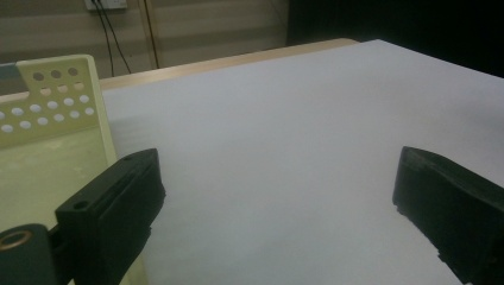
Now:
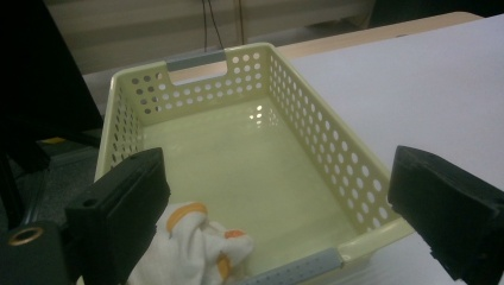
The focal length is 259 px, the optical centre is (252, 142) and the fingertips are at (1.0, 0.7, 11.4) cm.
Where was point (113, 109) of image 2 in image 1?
out of view
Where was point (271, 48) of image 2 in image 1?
[88, 60]
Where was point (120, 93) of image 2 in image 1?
out of view
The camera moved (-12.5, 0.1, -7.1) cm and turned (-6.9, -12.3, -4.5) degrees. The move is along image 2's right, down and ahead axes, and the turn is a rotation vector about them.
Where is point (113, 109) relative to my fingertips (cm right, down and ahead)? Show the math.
In image 1: out of view, so can't triangulate
Depth ≈ 26.8 cm
Right of the camera = (x − centre x) × depth ÷ focal length = (113 − 252) × 26.8 ÷ 259 = -14.4 cm
Down from the camera = (y − centre y) × depth ÷ focal length = (109 − 142) × 26.8 ÷ 259 = -3.4 cm
Offset = (right, down, depth) − fingertips = (-14.4, -3.4, 26.8) − (1.0, 0.7, 11.4) = (-15.4, -4.1, 15.4) cm
Between the fingers? no
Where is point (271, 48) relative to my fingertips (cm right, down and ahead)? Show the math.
In image 1: (88, 60)
Lens distortion: small
With the camera's turn undone = (88, 60) rotated by (6.9, 12.3, 4.5) degrees = (159, 24)
Disparity in x = 159 − 271 = -112 px
Pixels from centre = 159 − 252 = -93 px
Depth = (focal length × move right − pixels from centre × move ahead) ÷ disparity = (259 × (-12.5) − (-93) × (-7.1)) ÷ (-112) = (-3237.5 − 660.3) ÷ (-112) = -3897.8 ÷ (-112) = 34.8 cm
Right of the camera ≈ 2.6 cm
Down from the camera ≈ -12.8 cm
Offset = (right, down, depth) − fingertips = (2.6, -12.8, 34.8) − (1.0, 0.7, 11.4) = (1.6, -13.5, 23.4) cm
Between the fingers? no
